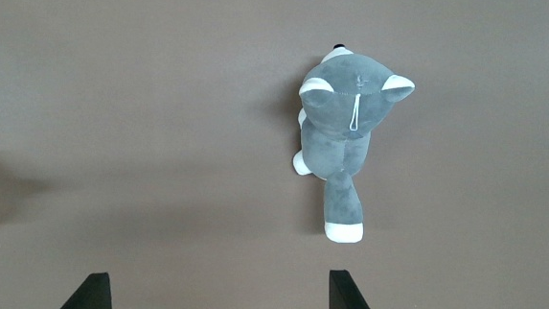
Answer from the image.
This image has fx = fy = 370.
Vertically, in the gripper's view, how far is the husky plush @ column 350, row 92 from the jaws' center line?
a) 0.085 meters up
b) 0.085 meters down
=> a)
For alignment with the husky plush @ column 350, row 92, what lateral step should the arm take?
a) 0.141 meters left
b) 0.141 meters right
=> b)
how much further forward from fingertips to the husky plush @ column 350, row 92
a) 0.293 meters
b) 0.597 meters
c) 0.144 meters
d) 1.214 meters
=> a)
